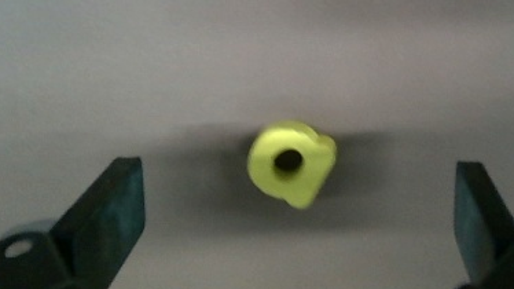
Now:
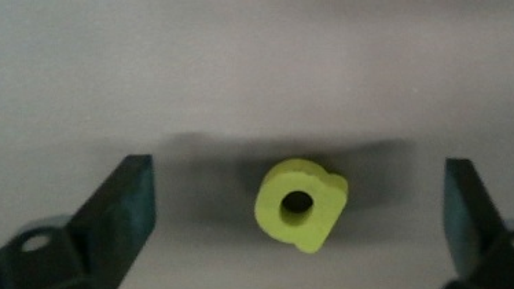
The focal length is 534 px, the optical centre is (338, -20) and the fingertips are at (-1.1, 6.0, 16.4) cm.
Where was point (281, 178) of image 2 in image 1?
[273, 136]
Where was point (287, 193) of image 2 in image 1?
[280, 151]
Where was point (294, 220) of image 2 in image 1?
[286, 177]
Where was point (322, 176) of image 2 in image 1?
[311, 135]
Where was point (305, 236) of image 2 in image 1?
[296, 192]
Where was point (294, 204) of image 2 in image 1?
[286, 164]
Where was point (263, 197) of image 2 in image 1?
[255, 154]
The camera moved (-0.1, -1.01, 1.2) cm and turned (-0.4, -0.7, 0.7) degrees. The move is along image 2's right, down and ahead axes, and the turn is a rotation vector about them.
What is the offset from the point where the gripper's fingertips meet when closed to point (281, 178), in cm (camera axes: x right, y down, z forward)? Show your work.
In image 1: (273, 136)
Lens distortion: small
With the camera's turn undone = (273, 136) rotated by (0.4, 0.7, -0.7) degrees = (282, 132)
Shift in y = 132 - 178 = -46 px
Pixels from centre = 132 - (-20) = 152 px
Depth = (focal length · move down - pixels from centre · move ahead) / shift = (534 · (-1.01) - 152 · 1.2) / (-46) = (-539.34 - 182.4) / (-46) = -721.74 / (-46) = 15.7 cm
Right of the camera = (x - centre x) · depth / focal length = (281 - 338) · 15.7 / 534 = -1.7 cm
Down from the camera = (y - centre y) · depth / focal length = (178 - (-20)) · 15.7 / 534 = 5.8 cm
From the fingertips = (right, down, depth) - fingertips = (-1.7, 5.8, 15.7) - (-1.1, 6.0, 16.4) = (-0.6, -0.2, -0.7) cm
If I closed now, would that point be between the fingertips? yes
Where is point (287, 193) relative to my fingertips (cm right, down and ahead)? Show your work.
In image 1: (280, 151)
Lens distortion: small
With the camera's turn undone = (280, 151) rotated by (0.4, 0.7, -0.7) degrees = (289, 147)
Shift in y = 147 - 193 = -46 px
Pixels from centre = 147 - (-20) = 167 px
Depth = (focal length · move down - pixels from centre · move ahead) / shift = (534 · (-1.01) - 167 · 1.2) / (-46) = (-539.34 - 200.4) / (-46) = -739.74 / (-46) = 16.1 cm
Right of the camera = (x - centre x) · depth / focal length = (287 - 338) · 16.1 / 534 = -1.5 cm
Down from the camera = (y - centre y) · depth / focal length = (193 - (-20)) · 16.1 / 534 = 6.4 cm
From the fingertips = (right, down, depth) - fingertips = (-1.5, 6.4, 16.1) - (-1.1, 6.0, 16.4) = (-0.4, 0.4, -0.3) cm
If I closed now, would that point be between the fingertips? yes
